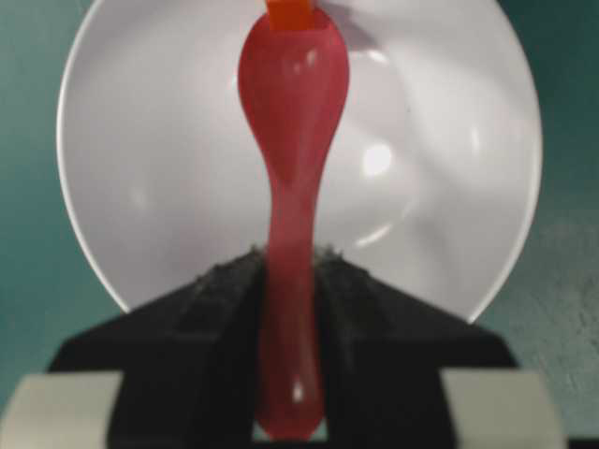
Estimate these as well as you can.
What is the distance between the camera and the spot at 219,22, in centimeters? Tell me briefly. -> In camera coordinates, the spot at 219,22 has a depth of 21 centimeters.
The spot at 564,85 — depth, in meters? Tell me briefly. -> The depth of the spot at 564,85 is 0.22 meters.
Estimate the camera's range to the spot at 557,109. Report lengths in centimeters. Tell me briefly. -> The depth of the spot at 557,109 is 22 centimeters.
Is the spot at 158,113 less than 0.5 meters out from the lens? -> yep
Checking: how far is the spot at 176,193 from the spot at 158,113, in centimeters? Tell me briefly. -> The real-world distance between the spot at 176,193 and the spot at 158,113 is approximately 3 centimeters.
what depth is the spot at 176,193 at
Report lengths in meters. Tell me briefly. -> In this image, the depth of the spot at 176,193 is roughly 0.23 meters.
